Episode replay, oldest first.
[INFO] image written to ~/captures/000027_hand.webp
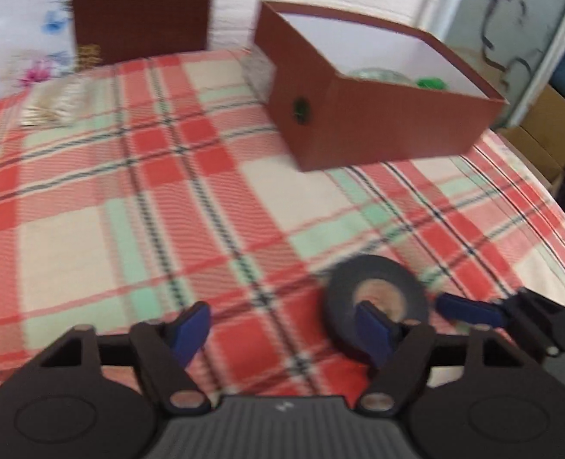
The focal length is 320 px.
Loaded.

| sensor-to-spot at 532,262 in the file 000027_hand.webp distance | 28.1 centimetres |
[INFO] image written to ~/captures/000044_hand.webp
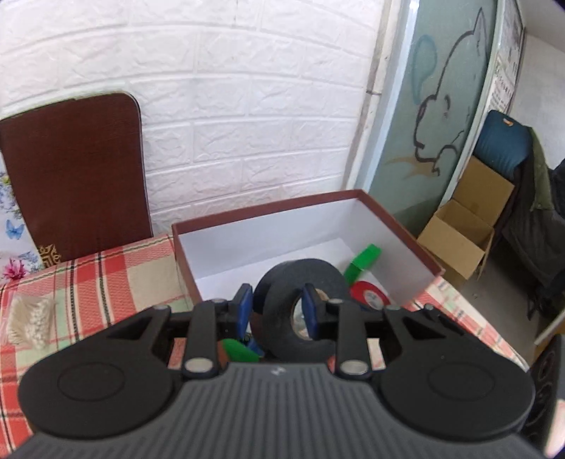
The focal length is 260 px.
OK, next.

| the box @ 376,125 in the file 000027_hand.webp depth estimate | 27.6 centimetres |
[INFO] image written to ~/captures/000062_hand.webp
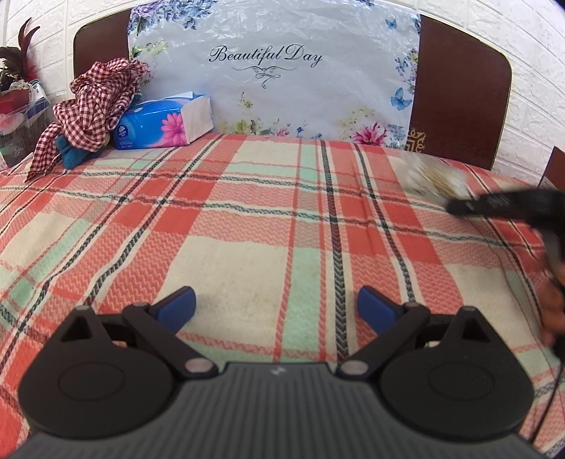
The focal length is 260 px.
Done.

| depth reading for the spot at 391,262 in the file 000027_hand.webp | 22.5 centimetres |
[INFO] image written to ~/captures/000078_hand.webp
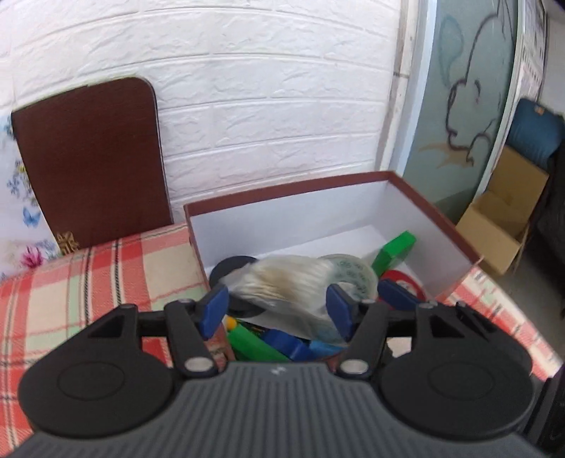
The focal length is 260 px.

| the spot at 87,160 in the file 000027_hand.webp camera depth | 25.7 centimetres |
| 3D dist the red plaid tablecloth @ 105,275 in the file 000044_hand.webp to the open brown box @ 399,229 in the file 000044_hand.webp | 42.7 centimetres |
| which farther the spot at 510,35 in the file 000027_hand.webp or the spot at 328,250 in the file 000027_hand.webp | the spot at 510,35 in the file 000027_hand.webp |
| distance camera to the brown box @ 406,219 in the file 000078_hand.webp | 34.2 centimetres |
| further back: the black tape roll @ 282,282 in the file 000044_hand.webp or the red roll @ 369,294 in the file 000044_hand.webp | the red roll |
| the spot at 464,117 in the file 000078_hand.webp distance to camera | 68.4 centimetres |
